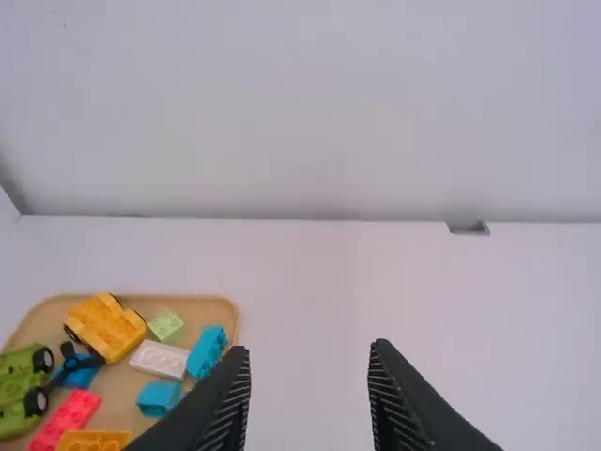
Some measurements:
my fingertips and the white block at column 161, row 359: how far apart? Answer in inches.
The white block at column 161, row 359 is 14.6 inches away.
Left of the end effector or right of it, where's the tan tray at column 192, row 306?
The answer is left.
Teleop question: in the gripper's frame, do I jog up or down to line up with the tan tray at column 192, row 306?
In the gripper's own frame, pointing straight at the tan tray at column 192, row 306 requires the gripper to move down.
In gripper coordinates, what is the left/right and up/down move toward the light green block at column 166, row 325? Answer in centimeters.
Go 16.9 centimeters to the left and 22.0 centimeters down.
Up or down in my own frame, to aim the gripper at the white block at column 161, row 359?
In gripper coordinates, pointing straight at the white block at column 161, row 359 requires the gripper to move down.
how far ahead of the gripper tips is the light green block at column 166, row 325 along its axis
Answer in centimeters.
26.8 centimeters more.
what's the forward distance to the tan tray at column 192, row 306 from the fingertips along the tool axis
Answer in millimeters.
Around 311 millimeters to go.
